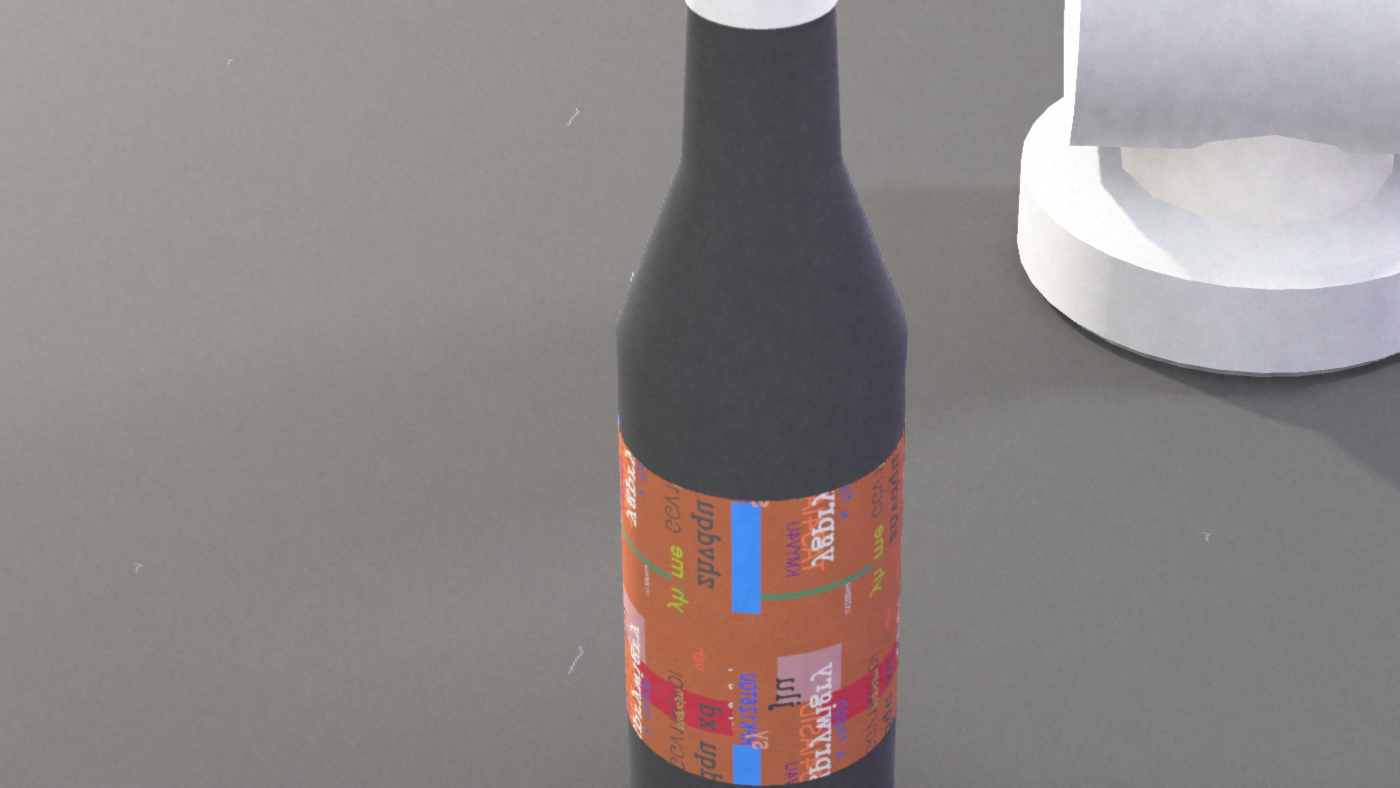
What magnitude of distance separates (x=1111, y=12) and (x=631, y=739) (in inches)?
10.04

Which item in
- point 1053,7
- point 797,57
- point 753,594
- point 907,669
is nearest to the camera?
point 797,57

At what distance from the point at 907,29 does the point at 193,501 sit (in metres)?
0.33

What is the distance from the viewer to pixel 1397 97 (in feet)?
2.84

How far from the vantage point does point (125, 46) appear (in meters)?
1.07

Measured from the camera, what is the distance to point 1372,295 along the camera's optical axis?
0.89 metres

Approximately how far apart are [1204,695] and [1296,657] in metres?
0.03

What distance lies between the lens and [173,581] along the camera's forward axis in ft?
2.72

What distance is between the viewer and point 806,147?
63.2 cm

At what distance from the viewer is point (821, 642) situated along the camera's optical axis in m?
0.68

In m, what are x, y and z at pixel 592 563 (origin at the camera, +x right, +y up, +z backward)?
(-0.027, -0.043, -0.833)

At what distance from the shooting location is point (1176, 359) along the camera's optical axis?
900mm

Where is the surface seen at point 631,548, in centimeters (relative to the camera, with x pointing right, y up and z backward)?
(-1.4, -3.3, -68.7)

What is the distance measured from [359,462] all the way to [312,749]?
11.9cm

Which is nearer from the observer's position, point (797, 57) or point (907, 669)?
point (797, 57)

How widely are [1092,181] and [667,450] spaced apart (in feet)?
0.97

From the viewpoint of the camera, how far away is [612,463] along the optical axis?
2.855 ft

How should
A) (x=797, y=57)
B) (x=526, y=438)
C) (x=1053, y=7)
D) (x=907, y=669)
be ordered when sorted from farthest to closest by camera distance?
(x=1053, y=7), (x=526, y=438), (x=907, y=669), (x=797, y=57)

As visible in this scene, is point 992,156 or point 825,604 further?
point 992,156

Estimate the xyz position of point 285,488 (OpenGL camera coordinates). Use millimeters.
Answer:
(-110, -25, -862)

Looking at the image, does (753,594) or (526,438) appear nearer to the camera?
(753,594)

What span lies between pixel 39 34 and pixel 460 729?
15.54 inches

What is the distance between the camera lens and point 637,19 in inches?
42.65
